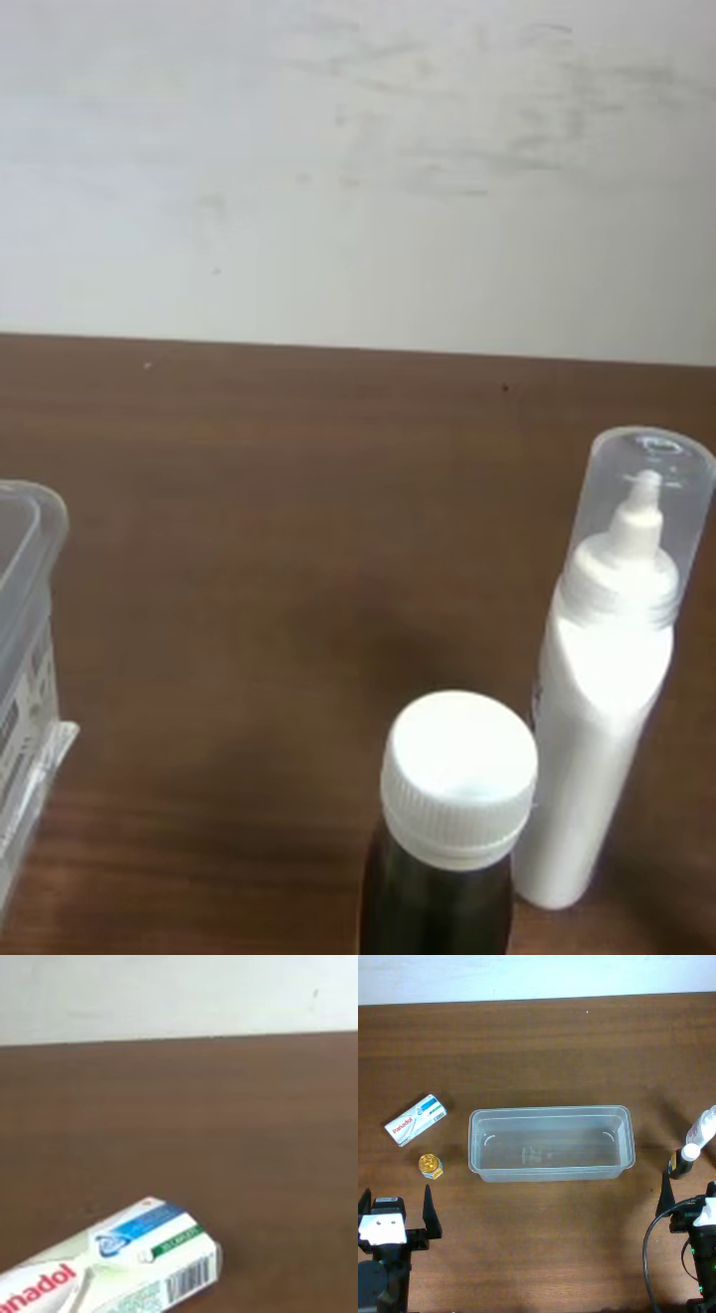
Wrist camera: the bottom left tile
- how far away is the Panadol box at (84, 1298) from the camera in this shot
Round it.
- Roughly 31 cm.
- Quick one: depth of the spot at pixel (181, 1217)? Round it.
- Roughly 36 cm.
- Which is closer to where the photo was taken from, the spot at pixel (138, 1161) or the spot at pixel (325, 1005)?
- The spot at pixel (138, 1161).
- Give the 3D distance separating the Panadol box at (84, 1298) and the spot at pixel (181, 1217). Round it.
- Roughly 7 cm.
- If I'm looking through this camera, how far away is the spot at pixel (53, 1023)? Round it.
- Roughly 62 cm.
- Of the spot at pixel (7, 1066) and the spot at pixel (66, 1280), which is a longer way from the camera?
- The spot at pixel (7, 1066).
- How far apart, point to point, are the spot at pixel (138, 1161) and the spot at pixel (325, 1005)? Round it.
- Roughly 25 cm.
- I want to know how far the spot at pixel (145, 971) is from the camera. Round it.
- Roughly 61 cm.
